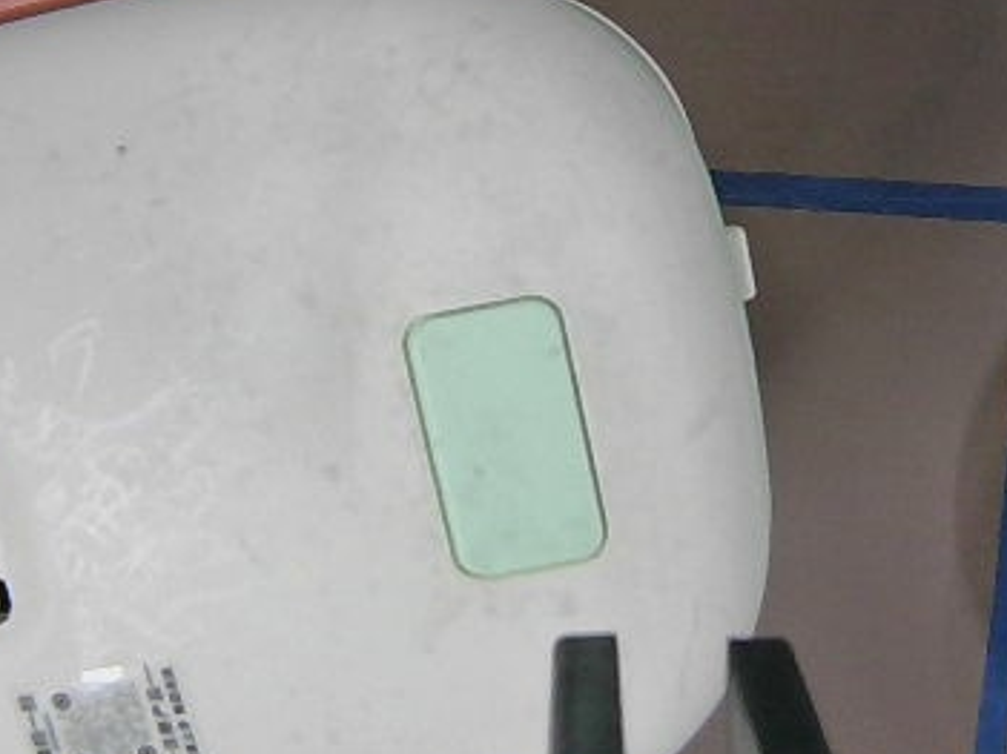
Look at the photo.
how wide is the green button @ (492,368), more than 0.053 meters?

No.

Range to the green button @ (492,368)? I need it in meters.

I'd say 0.211 meters.

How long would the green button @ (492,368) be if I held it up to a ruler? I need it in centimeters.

About 4.4 centimeters.

